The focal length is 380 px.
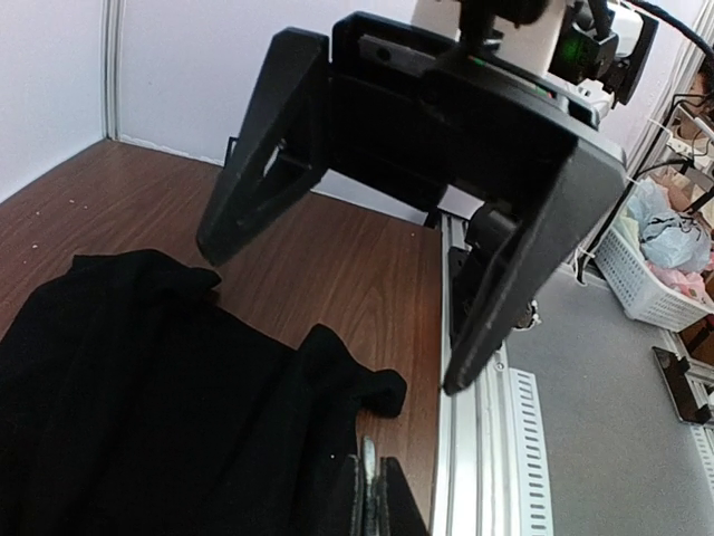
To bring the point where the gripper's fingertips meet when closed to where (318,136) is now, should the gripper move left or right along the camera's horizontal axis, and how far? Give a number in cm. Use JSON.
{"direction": "left", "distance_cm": 1.9}

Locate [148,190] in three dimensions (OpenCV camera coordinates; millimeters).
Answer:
(-341, -139, 511)

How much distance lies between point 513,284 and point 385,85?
8.1cm

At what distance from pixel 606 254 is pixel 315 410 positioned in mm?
668

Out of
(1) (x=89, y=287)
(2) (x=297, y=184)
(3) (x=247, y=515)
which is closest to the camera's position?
(2) (x=297, y=184)

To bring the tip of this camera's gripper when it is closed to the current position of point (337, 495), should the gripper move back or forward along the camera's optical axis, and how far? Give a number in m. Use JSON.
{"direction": "back", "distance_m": 0.021}

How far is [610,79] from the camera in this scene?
0.315m

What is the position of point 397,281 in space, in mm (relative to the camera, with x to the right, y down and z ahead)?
(41, 4, 499)

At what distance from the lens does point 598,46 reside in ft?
0.501

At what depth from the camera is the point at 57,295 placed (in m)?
0.311

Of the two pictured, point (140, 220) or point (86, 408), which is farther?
point (140, 220)

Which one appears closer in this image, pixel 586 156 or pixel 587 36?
pixel 586 156

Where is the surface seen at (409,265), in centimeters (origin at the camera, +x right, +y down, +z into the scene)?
(6.2, -2.0, 53.4)

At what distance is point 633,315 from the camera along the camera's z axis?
58.4 centimetres

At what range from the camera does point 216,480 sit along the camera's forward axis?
247mm

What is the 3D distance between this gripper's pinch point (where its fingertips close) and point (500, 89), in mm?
114

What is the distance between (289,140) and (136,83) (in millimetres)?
721

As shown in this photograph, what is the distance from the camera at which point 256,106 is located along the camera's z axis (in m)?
0.096

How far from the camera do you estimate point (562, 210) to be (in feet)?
0.287

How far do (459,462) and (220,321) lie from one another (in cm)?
27.5

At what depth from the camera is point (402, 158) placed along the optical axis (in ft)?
0.450

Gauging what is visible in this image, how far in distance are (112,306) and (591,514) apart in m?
0.530

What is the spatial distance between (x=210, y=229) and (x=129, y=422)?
0.267 m

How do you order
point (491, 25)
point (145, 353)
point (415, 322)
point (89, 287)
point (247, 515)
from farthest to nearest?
point (415, 322), point (89, 287), point (145, 353), point (247, 515), point (491, 25)

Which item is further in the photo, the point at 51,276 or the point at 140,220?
the point at 140,220

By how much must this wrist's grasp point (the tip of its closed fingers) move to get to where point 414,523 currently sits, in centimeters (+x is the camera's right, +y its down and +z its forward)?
(0.8, -0.6, -3.2)

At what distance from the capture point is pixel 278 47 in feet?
0.318
